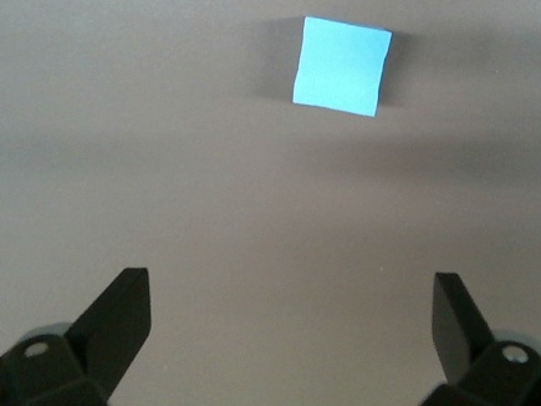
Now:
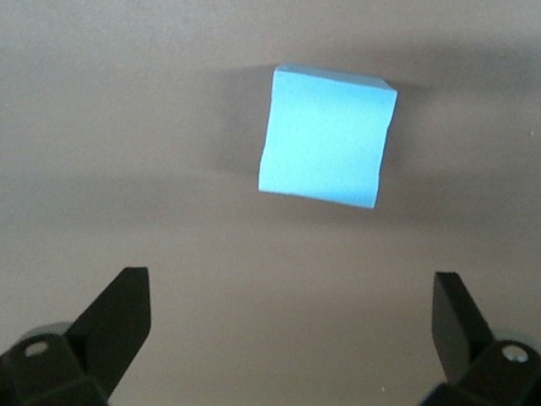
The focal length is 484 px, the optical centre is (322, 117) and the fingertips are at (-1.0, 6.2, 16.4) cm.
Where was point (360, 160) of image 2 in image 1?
[365, 81]
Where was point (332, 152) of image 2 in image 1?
[345, 75]
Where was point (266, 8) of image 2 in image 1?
out of view
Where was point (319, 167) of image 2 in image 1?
[335, 86]
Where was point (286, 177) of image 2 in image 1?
[311, 93]
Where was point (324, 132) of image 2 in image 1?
[339, 61]
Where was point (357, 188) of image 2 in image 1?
[362, 101]
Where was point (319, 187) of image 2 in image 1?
[334, 100]
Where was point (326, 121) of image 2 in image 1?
[341, 54]
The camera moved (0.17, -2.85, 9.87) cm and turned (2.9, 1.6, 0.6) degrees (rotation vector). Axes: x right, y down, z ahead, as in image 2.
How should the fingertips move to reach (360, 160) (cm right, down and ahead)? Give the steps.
Match in image 1: (365, 81)
Lens distortion: small
Without the rotation = (365, 81) rotated by (-2.9, -1.6, -0.6) degrees = (351, 105)
Parallax in y = 105 - 160 = -55 px
Pixels from centre = 105 - 117 = -12 px
Depth = (focal length · move down - pixels from centre · move ahead) / parallax = (484 · (-2.85) - (-12) · 9.87) / (-55) = (-1379.4 - (-118.44)) / (-55) = -1260.96 / (-55) = 22.9 cm
Right of the camera = (x - centre x) · depth / focal length = (360 - 322) · 22.9 / 484 = 1.8 cm
Down from the camera = (y - centre y) · depth / focal length = (160 - 117) · 22.9 / 484 = 2.0 cm
Offset = (right, down, depth) - fingertips = (1.8, 2.0, 22.9) - (-1.0, 6.2, 16.4) = (2.8, -4.2, 6.5) cm
Would the fingertips close on that exact spot? no
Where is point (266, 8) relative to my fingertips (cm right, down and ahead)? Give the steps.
Match in image 1: out of view, so can't triangulate
Estimated depth ≈ 28.1 cm
Right of the camera = (x - centre x) · depth / focal length = (266 - 322) · 28.1 / 484 = -3.3 cm
Down from the camera = (y - centre y) · depth / focal length = (8 - 117) · 28.1 / 484 = -6.3 cm
Offset = (right, down, depth) - fingertips = (-3.3, -6.3, 28.1) - (-1.0, 6.2, 16.4) = (-2.3, -12.5, 11.7) cm
Would the fingertips close on that exact spot? no
